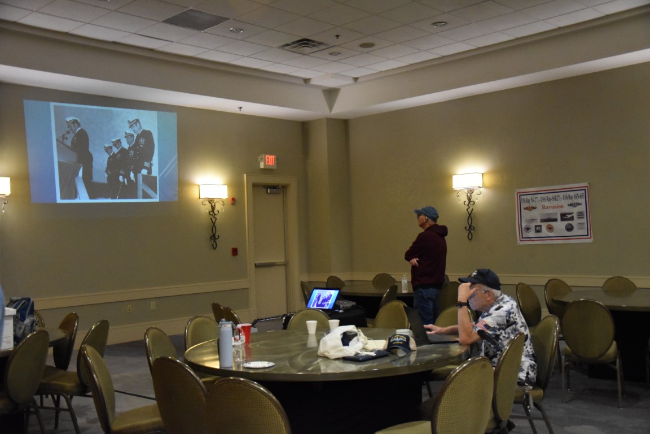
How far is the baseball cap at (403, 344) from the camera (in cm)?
412.7
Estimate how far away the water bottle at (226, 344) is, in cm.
393.5
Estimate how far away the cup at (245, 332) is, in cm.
473.5
